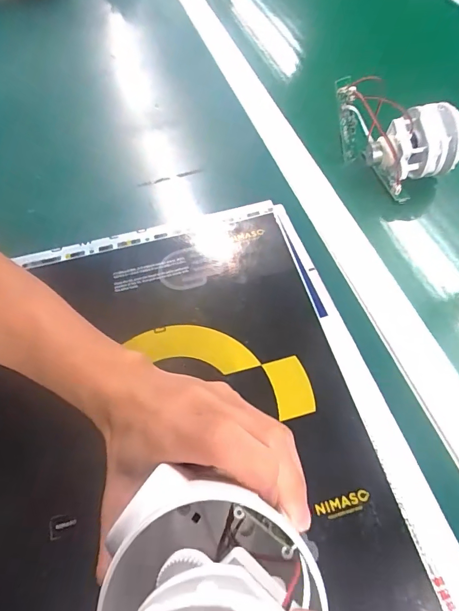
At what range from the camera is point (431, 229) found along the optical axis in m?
0.988

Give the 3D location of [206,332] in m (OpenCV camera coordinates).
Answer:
(-0.019, 0.022, 0.314)

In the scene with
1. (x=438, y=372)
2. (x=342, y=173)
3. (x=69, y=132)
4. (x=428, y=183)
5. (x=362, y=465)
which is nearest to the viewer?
(x=362, y=465)

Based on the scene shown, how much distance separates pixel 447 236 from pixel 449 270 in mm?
240

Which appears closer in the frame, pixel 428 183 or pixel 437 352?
pixel 437 352

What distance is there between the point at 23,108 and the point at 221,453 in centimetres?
85.9

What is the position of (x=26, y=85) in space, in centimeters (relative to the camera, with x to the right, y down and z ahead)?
(-39.2, -42.6, 72.7)

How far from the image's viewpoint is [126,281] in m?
0.341

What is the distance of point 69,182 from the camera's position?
85.5cm

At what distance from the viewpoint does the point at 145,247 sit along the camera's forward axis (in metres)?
0.365

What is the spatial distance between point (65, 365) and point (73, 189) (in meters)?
0.730

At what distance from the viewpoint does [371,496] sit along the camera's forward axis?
24.8 centimetres

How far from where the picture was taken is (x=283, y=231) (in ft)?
1.178

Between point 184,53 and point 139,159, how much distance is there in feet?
0.876

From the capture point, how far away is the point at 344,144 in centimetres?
40.9

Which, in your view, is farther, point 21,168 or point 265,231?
point 21,168

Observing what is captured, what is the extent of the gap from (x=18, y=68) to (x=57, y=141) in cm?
13.9

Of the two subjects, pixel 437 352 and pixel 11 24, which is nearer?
pixel 437 352

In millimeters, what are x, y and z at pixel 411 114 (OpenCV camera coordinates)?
(173, -182, 351)

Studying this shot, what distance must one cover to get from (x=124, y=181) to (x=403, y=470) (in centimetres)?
78.4

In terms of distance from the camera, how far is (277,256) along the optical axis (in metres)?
0.346

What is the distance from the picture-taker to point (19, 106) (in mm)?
755

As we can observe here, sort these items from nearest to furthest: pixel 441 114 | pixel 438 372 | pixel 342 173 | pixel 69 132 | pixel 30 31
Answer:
1. pixel 438 372
2. pixel 441 114
3. pixel 342 173
4. pixel 30 31
5. pixel 69 132
